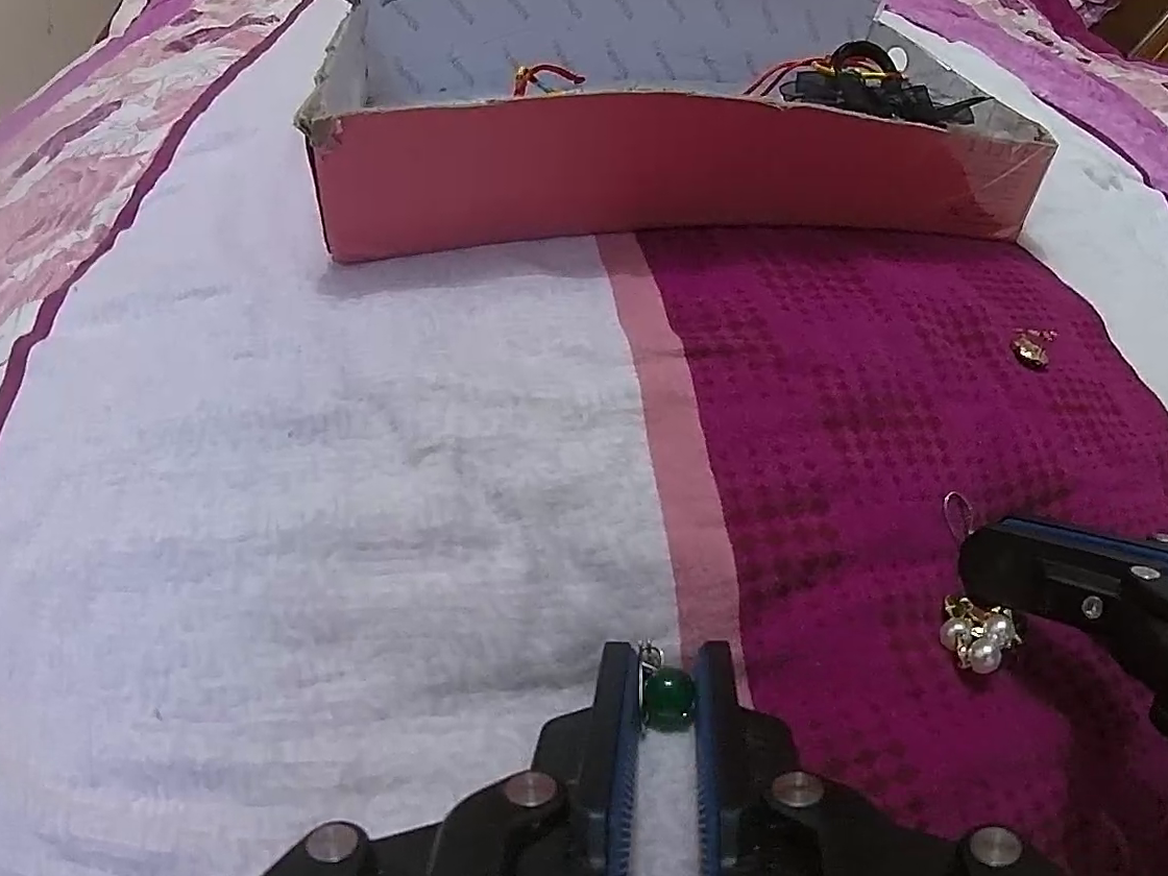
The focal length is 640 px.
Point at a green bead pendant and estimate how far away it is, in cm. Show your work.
Location: (670, 692)
Edges: (668, 667), (668, 731)
Size in the image = 731 − 667 = 64 px
Real size ≈ 1.1 cm
Depth = focal length × real size / size in the image = 640 × 1.1 / 64 = 11.0 cm
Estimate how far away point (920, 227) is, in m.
0.208
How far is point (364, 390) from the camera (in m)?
0.134
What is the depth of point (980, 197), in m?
0.202
